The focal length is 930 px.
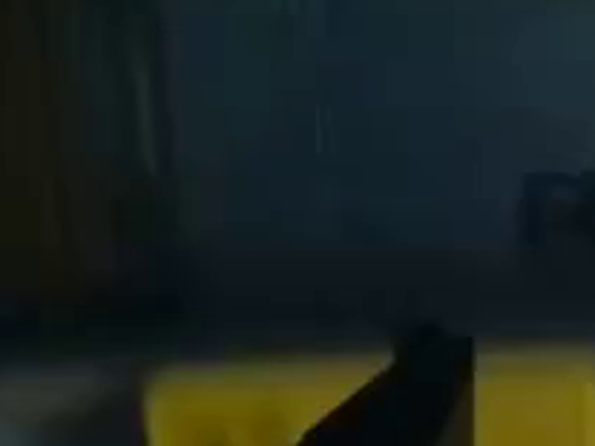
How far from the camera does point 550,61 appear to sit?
0.801ft

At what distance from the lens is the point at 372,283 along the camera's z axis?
0.867 ft

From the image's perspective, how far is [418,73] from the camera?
260 millimetres

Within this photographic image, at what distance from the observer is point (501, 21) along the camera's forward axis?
250 millimetres

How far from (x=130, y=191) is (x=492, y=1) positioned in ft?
0.40

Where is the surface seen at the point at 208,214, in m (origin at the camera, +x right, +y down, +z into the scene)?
(-0.024, -0.003, 0.286)

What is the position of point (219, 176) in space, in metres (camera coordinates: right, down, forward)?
(-0.021, -0.014, 0.285)

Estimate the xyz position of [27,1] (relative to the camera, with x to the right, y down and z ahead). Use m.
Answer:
(-0.077, -0.066, 0.298)

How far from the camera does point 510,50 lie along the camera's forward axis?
0.25 meters

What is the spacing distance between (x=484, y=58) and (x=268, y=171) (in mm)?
71

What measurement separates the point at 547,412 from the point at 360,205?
78 millimetres

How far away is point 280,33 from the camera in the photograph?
0.911 feet

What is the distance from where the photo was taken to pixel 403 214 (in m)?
0.26

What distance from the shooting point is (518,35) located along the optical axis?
0.25 m

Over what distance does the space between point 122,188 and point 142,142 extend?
0.049 ft

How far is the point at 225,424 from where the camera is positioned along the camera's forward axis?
25.2 centimetres

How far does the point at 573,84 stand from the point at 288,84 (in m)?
0.08
